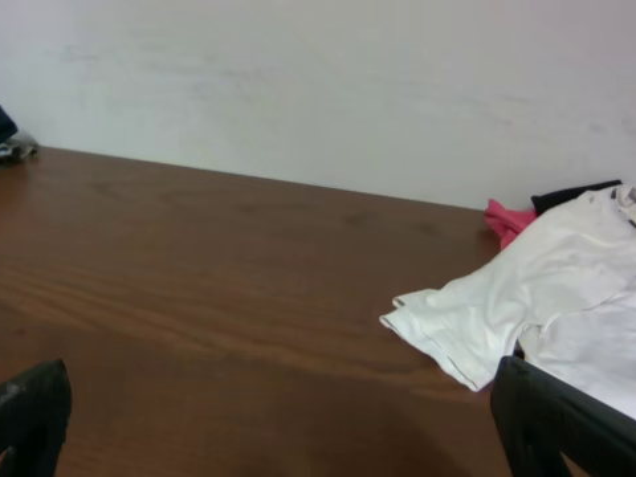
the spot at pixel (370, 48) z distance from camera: 532 millimetres
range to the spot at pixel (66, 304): 344 millimetres
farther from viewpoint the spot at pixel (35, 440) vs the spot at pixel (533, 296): the spot at pixel (533, 296)
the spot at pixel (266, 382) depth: 307 millimetres
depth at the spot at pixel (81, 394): 273 millimetres
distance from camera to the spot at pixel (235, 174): 630 millimetres
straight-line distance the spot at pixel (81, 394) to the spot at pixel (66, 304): 102 millimetres
